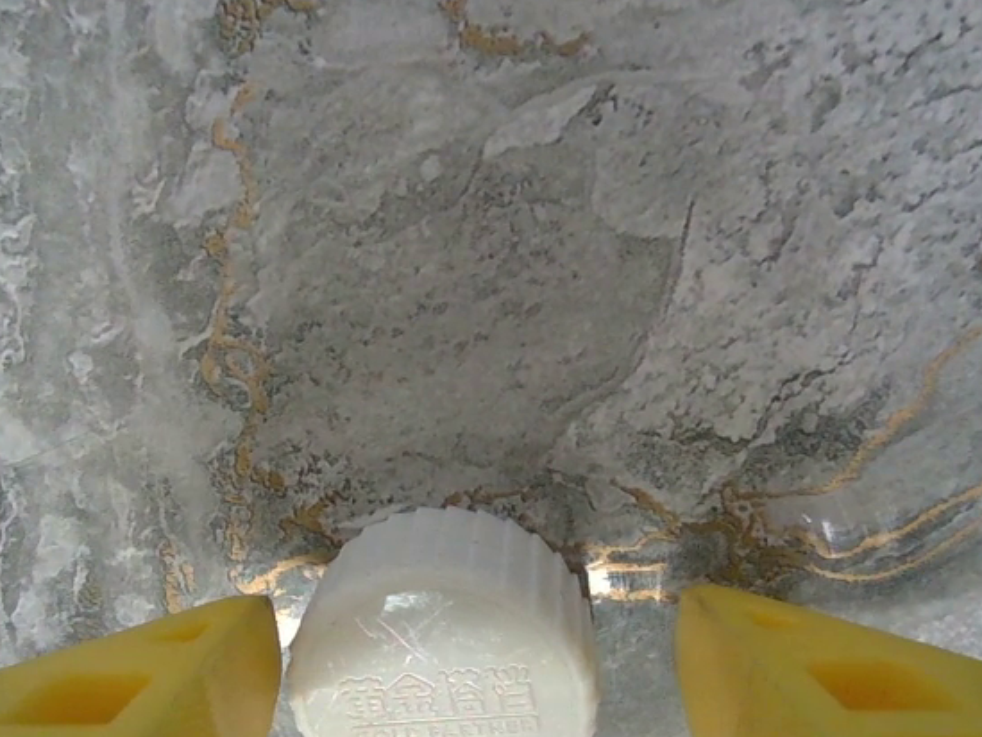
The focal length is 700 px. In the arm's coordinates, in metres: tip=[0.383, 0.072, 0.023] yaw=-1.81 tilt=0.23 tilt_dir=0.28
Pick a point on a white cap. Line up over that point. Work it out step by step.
White cap: pixel (444, 668)
Spot straight below the gripper: (477, 624)
Gap right in the picture ≈ -0.004 m
Gap up in the picture ≈ -0.002 m
Picture right, in the arm's axes = (cos(yaw), sin(yaw)) = (cos(-1.81), sin(-1.81)) = (-0.237, -0.972)
Picture up, in the arm's axes = (-sin(yaw), cos(yaw)) = (0.972, -0.237)
Move = gap right * picture right + gap up * picture up = -0.004 * (-0.237, -0.972) + (-0.002) * (0.972, -0.237) = (-0.001, 0.004) m
Goal = tip + move = (0.383, 0.072) + (-0.001, 0.004) = (0.382, 0.076) m
Distance to move = sqrt((-0.001)^2 + 0.004^2) = 0.004 m
Lined up before moving (within 0.02 m)? 0.004 < 0.02, so yes
